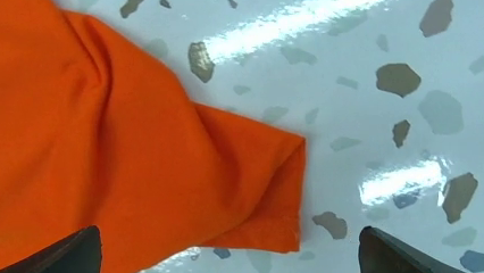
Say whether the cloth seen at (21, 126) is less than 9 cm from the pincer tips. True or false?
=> False.
